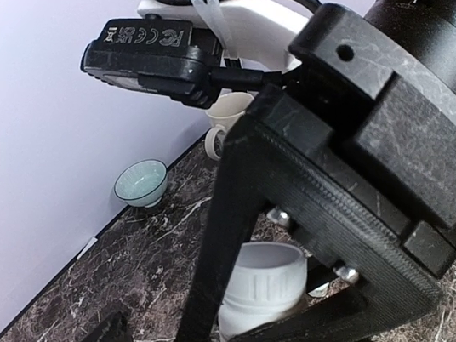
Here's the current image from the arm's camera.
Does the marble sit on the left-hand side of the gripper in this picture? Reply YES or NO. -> YES
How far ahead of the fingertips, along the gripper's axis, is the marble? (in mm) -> 288 mm
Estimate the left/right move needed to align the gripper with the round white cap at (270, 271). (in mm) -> right 13 mm
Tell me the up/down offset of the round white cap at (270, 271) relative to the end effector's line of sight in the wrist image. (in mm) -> up 28 mm
